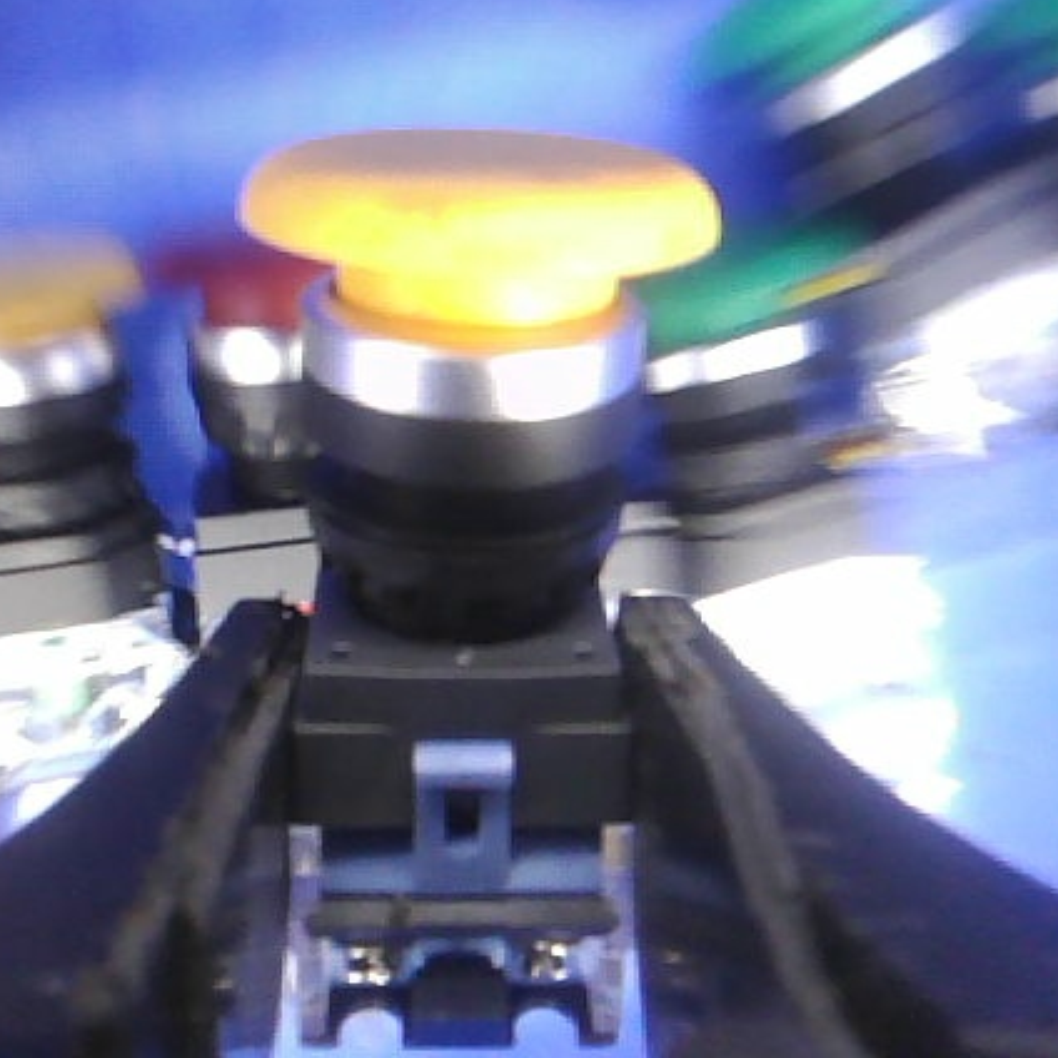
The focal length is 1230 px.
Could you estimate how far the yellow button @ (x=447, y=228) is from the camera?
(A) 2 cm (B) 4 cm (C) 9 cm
C
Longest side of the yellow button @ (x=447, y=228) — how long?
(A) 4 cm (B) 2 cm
A
